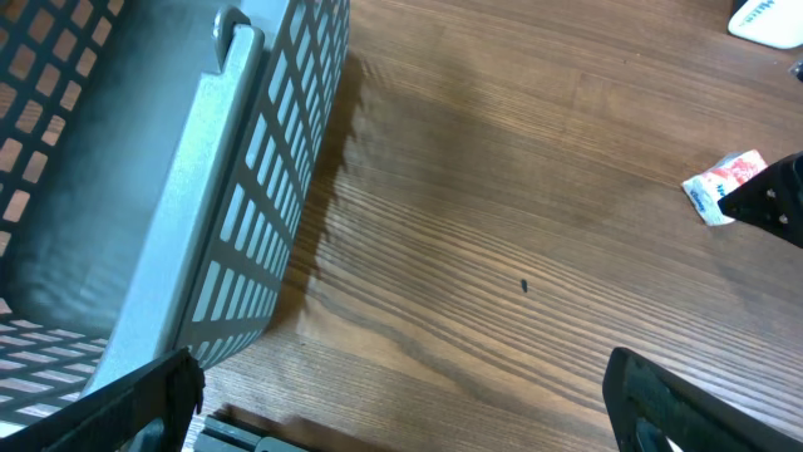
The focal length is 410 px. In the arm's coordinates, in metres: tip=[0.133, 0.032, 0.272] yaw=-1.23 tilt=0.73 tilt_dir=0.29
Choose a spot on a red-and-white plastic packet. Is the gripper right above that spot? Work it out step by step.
Red-and-white plastic packet: at (712, 183)
Going straight down, the gripper lands at: (387, 348)
Gap right in the image ~ 0.316 m
Gap up in the image ~ 0.156 m
Image right, in the arm's axes = (cos(yaw), sin(yaw)) = (cos(-1.23), sin(-1.23)) = (0.334, -0.942)
Image up, in the arm's axes = (-sin(yaw), cos(yaw)) = (0.942, 0.334)
Move = gap right * image right + gap up * image up = 0.316 * (0.334, -0.942) + 0.156 * (0.942, 0.334) = (0.252, -0.246) m
New position = tip + move = (0.133, 0.032) + (0.252, -0.246) = (0.385, -0.214) m
Distance to move = sqrt(0.252**2 + (-0.246)**2) = 0.352 m
Lined up (within 0.02 m)? 0.352 >= 0.02, so no
